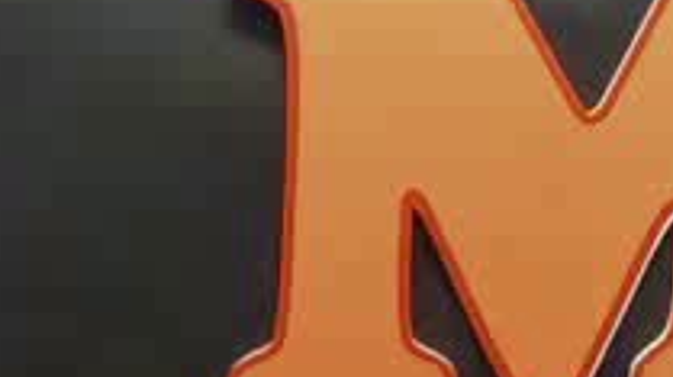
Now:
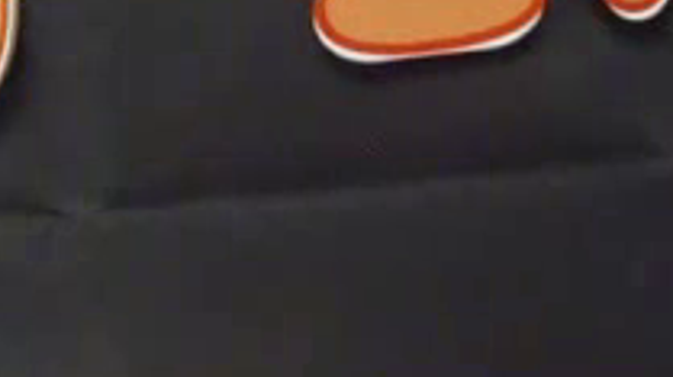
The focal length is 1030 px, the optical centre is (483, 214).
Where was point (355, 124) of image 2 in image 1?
out of view
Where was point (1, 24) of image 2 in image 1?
out of view
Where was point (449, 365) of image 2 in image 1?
out of view
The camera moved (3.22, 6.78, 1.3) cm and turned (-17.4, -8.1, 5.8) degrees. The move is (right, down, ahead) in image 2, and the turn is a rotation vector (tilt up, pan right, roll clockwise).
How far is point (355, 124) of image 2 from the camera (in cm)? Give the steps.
Same point in image 1: out of view, so can't triangulate
Depth ≈ 59.9 cm
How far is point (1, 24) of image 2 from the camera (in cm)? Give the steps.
Same point in image 1: out of view, so can't triangulate
Depth ≈ 58.4 cm
